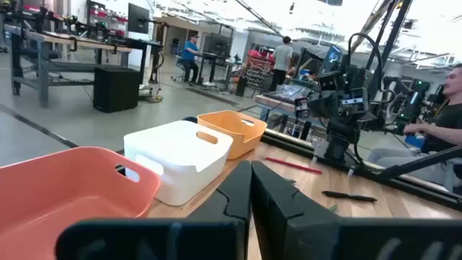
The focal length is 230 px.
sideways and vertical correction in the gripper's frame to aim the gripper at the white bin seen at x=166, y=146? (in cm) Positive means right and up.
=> (-15.9, -15.3)
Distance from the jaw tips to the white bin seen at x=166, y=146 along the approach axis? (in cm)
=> 38.0
